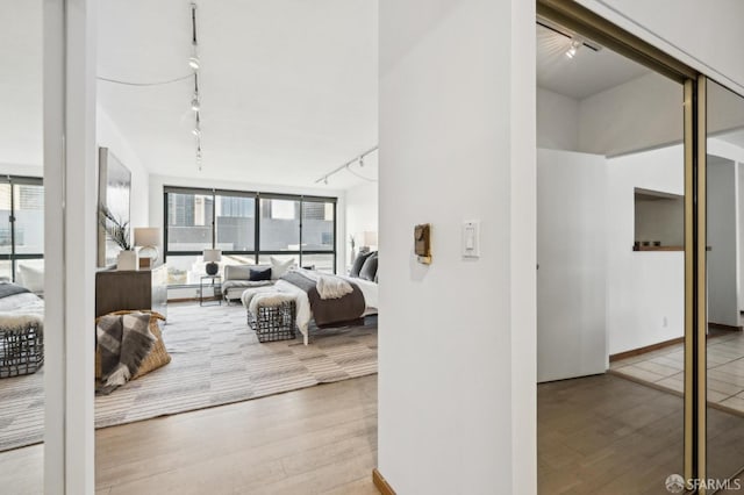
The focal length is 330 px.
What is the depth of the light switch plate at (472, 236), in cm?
106.2
